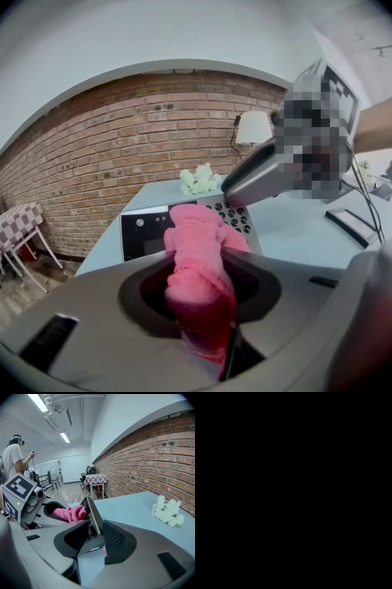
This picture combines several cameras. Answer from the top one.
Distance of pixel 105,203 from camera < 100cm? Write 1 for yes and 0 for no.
1
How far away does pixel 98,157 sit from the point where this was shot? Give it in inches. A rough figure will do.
22in
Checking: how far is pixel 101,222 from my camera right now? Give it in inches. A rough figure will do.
28in
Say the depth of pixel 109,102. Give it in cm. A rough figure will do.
46cm
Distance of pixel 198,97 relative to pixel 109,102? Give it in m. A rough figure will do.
0.53m
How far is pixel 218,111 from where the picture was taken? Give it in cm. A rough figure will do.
59cm
